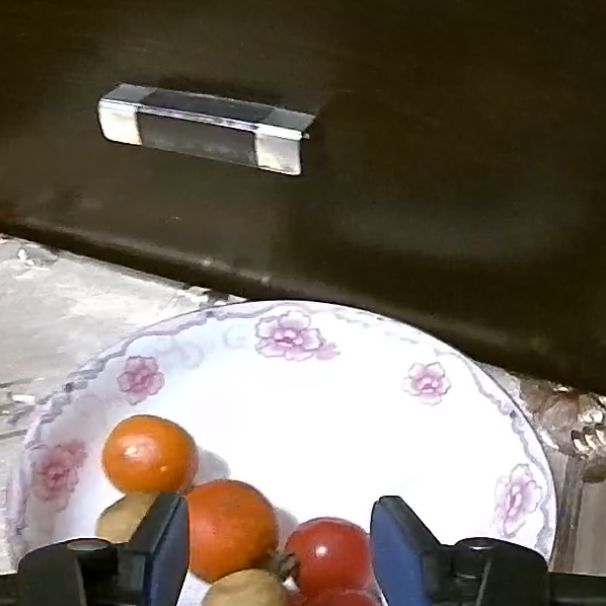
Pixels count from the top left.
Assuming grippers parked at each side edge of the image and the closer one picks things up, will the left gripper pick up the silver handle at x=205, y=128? yes
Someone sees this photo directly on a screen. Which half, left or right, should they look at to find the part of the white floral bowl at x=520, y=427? right
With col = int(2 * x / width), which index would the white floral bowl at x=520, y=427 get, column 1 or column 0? column 1
